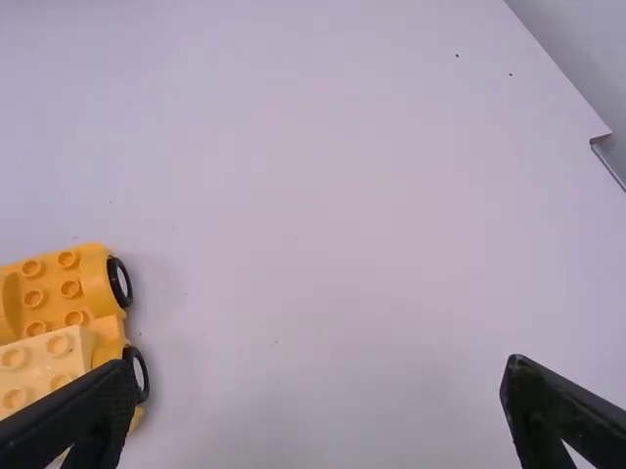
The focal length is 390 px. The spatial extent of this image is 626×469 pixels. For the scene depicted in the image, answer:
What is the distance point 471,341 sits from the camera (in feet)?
0.717

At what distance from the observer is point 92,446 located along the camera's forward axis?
0.082 metres

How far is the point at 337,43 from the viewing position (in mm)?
313

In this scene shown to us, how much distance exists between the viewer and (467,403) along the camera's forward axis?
0.203 m

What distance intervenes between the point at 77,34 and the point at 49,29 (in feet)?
0.067

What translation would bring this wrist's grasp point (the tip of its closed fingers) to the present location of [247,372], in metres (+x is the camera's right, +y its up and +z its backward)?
(-0.035, -0.034, -0.102)

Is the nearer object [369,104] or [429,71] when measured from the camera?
[369,104]

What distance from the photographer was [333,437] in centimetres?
18.9

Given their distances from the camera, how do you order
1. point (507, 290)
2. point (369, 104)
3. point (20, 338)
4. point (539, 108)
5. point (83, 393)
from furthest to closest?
1. point (539, 108)
2. point (369, 104)
3. point (507, 290)
4. point (20, 338)
5. point (83, 393)

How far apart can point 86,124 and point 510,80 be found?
0.328 m

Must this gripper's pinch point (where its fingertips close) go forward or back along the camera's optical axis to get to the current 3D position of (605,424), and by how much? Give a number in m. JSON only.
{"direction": "back", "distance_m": 0.033}

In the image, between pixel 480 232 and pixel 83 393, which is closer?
pixel 83 393

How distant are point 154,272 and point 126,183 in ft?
0.207

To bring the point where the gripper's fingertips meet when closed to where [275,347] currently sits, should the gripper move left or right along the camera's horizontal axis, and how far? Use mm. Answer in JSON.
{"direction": "left", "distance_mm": 21}

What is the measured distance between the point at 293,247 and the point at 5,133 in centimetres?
19.8

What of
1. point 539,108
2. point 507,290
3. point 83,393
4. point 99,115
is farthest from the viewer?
point 539,108

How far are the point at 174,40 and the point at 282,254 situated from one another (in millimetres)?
197

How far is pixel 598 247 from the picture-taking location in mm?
257

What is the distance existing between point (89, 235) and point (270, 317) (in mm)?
114

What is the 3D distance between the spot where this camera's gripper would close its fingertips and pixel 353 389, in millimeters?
115

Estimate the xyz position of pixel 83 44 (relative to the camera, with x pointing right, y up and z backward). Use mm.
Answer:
(-171, 144, -281)

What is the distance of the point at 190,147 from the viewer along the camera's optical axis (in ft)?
0.829

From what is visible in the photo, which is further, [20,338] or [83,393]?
[20,338]

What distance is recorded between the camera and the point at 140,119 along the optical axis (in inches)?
10.15

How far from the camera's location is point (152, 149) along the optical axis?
0.249 metres

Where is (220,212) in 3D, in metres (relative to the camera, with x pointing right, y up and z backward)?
(-0.057, 0.016, -0.235)

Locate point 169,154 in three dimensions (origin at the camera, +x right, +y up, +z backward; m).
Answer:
(-0.094, 0.055, -0.248)
